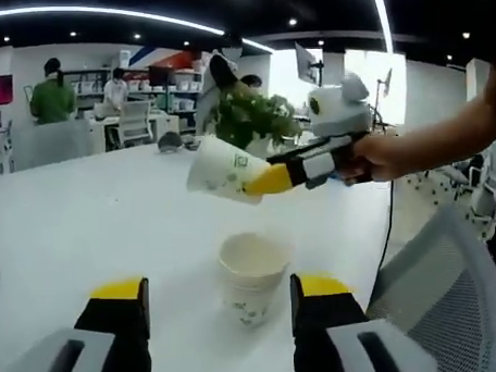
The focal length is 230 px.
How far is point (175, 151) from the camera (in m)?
1.102
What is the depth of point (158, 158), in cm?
100.7
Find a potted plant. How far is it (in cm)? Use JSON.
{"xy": [250, 121], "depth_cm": 82.7}
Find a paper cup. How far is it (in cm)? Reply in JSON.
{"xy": [221, 170], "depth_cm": 24.5}
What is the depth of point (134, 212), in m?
0.527
